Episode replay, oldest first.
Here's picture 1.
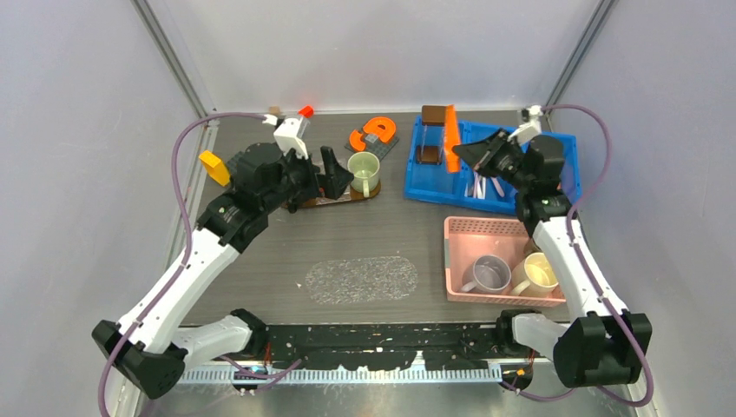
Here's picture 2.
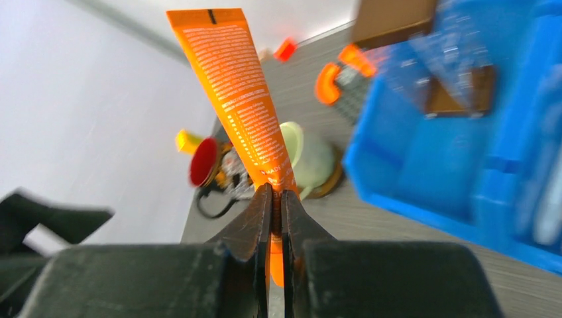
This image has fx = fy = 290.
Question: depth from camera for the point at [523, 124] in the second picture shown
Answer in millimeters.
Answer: 222

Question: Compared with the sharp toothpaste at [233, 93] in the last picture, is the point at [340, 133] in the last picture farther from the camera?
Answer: yes

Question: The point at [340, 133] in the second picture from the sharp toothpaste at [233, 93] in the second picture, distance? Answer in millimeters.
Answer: 404

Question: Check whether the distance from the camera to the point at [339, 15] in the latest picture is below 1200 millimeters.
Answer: yes

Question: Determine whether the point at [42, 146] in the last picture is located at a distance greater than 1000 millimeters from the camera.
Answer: no

